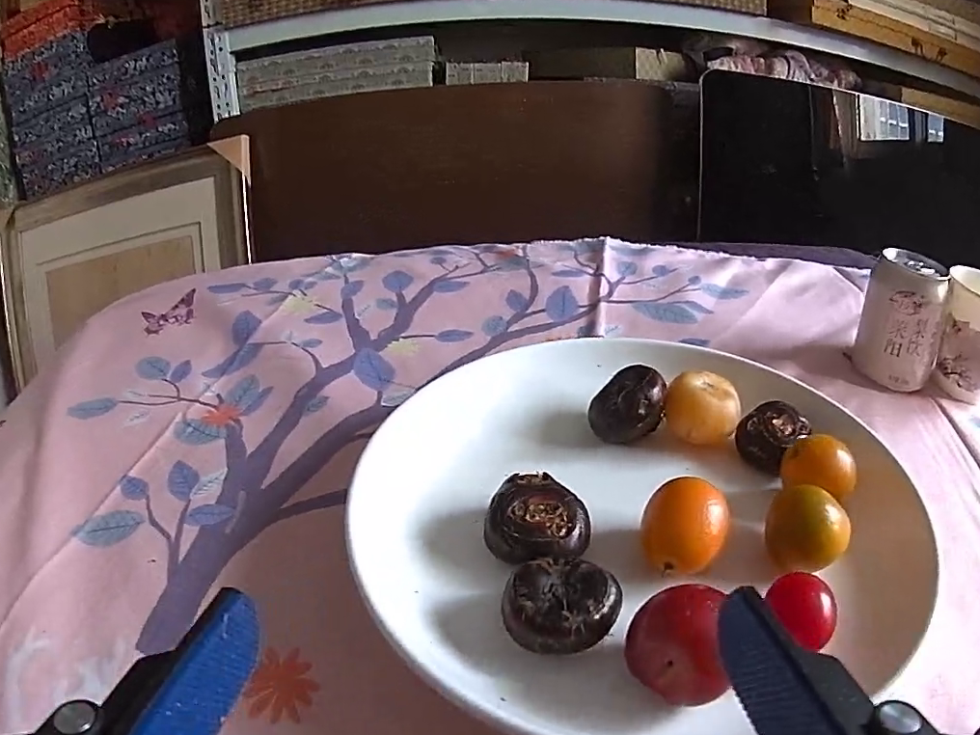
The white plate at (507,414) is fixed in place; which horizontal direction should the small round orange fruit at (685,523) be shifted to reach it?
left
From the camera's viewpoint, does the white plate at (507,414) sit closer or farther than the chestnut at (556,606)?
farther
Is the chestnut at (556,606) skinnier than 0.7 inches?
nope
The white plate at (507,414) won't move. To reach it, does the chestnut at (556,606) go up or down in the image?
up
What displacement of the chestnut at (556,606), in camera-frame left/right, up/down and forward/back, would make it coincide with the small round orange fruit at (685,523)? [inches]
2.1 right, 0.9 up, 0.9 forward
